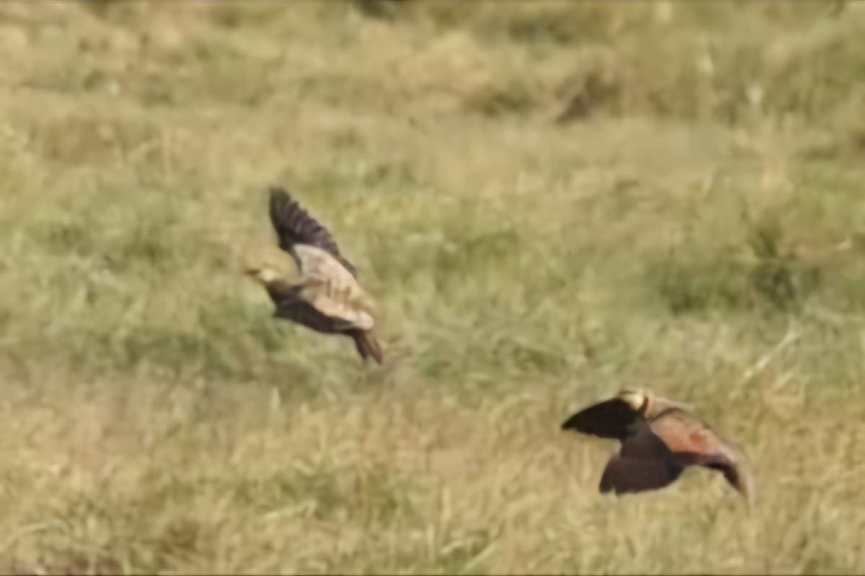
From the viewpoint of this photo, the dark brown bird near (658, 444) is 1.97 m away.
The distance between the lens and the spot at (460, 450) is 2.00 m.
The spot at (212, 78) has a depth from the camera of 2.17 m.
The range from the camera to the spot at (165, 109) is 2.16 m.
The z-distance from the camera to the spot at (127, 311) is 2.08 m.
